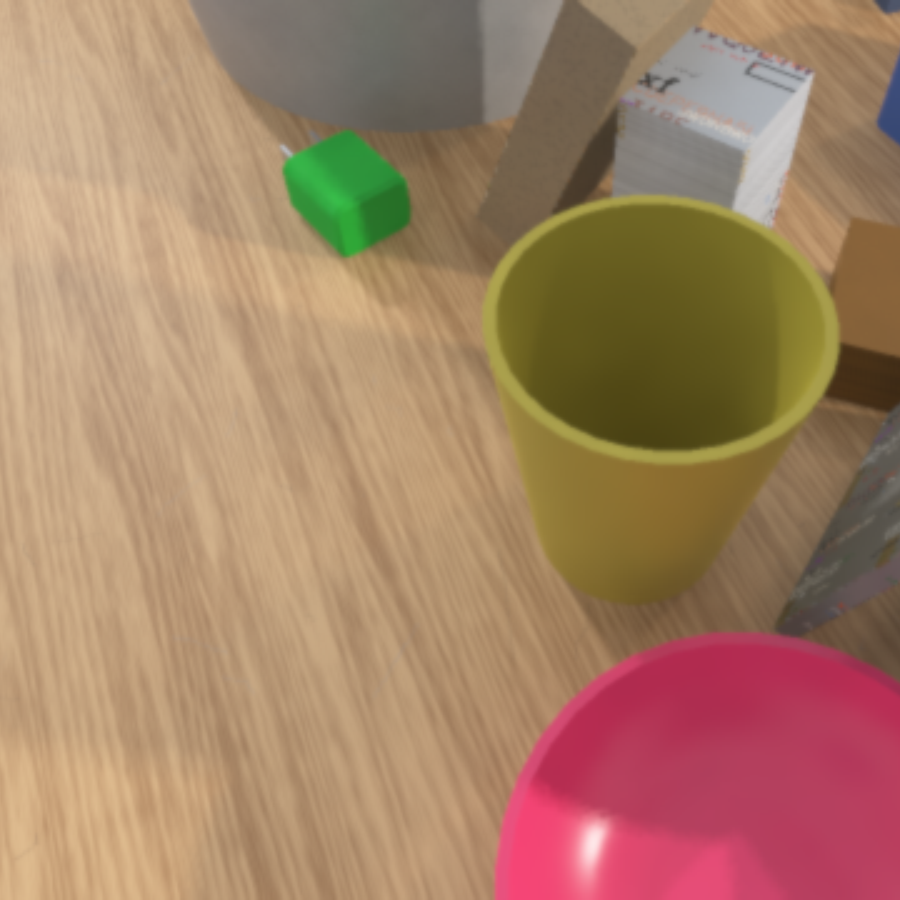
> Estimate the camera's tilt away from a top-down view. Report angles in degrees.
34
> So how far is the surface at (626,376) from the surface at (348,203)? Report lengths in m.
0.123
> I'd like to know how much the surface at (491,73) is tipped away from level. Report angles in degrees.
83
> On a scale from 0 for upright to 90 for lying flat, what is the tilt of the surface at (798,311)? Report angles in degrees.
8
